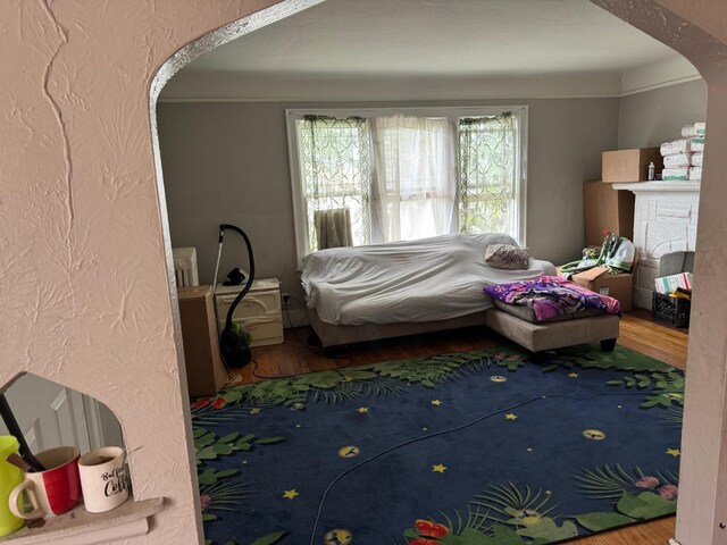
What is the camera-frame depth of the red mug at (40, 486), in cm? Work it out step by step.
Edge pixels: (47, 449), (46, 517)
Physical size parallel to the image plane: about 14.0 cm
Size in pixels = sqrt((47 - 46)^2 + (517 - 449)^2) = 68 px
Focal length: about 500 px
Distance from the camera = focal length * physical size / size in pixels = 500 * 14.0 / 68 = 102.9 cm
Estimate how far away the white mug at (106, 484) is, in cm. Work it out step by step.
Edge pixels: (103, 447), (103, 512)
Physical size parallel to the image plane: about 13.7 cm
Size in pixels = 512 - 447 = 65 px
Distance from the camera = focal length * physical size / size in pixels = 500 * 13.7 / 65 = 105.4 cm
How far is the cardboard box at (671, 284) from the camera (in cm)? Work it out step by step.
Edge pixels: (654, 286), (693, 280)
Physical size parallel to the image plane: about 34.8 cm
Size in pixels = sqrt((693 - 654)^2 + (286 - 280)^2) = 39 px
Distance from the camera = focal length * physical size / size in pixels = 500 * 34.8 / 39 = 446.2 cm
